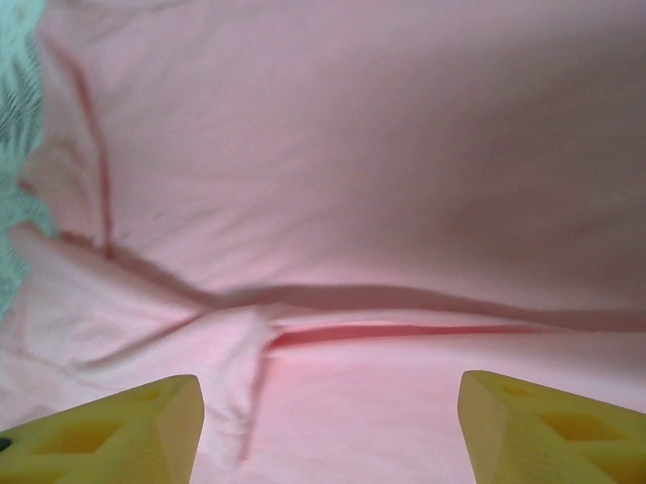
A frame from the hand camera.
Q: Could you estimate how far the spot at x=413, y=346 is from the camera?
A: 15.6 cm
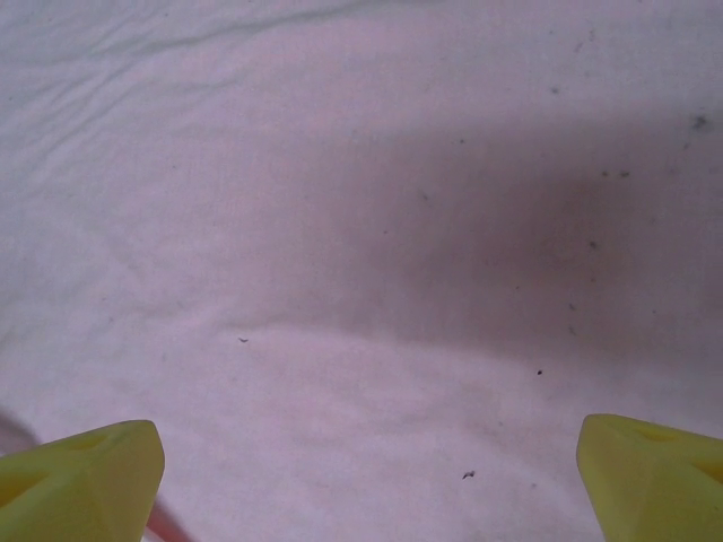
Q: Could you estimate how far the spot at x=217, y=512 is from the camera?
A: 19.8 cm
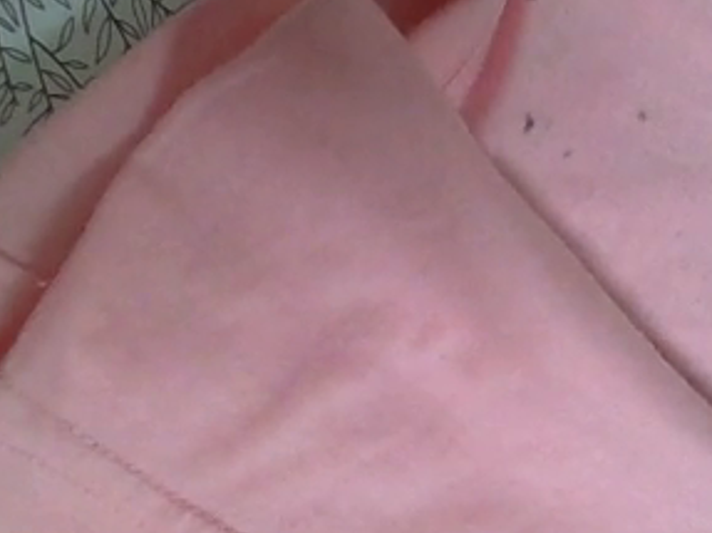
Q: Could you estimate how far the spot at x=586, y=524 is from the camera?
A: 20.8 cm
